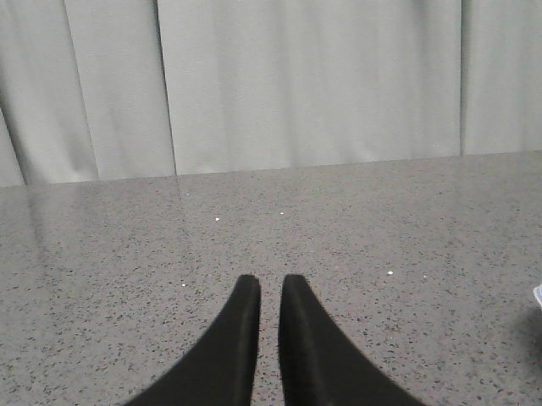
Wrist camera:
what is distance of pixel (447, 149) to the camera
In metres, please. 0.638 metres.
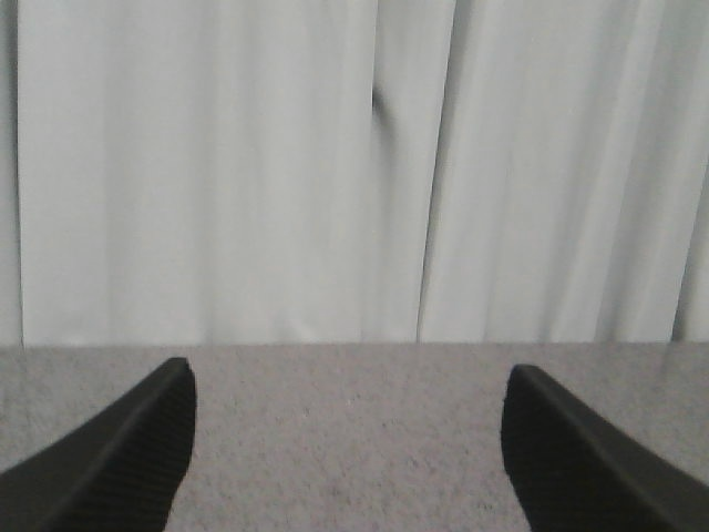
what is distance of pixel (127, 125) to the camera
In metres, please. 0.515 metres.
